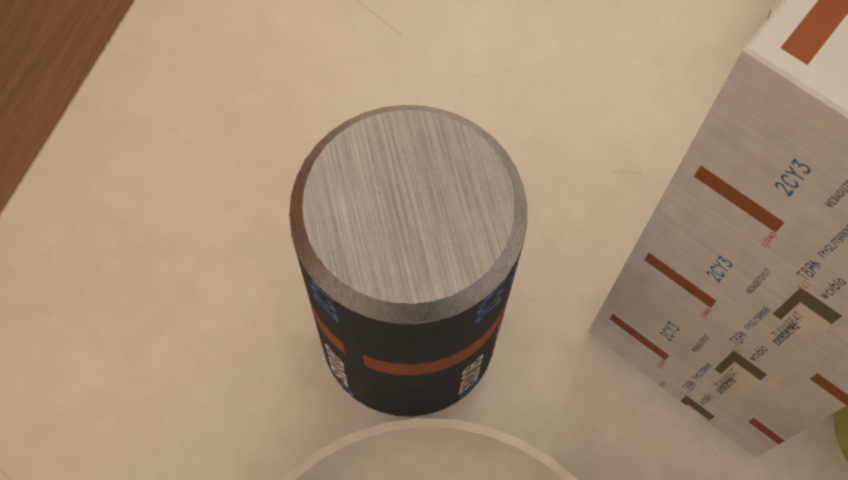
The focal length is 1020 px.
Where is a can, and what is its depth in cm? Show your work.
Position in the image: (408, 253)
Edges: (306, 288), (526, 227)
Size in the image = sqrt((526 - 306)^2 + (288 - 227)^2) = 228 px
Actual size ≈ 6.3 cm
Distance from the camera = focal length * actual size / size in the image = 1020 * 6.3 / 228 = 28.2 cm
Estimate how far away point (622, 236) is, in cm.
40.9
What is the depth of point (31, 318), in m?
0.39
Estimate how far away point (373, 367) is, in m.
0.32
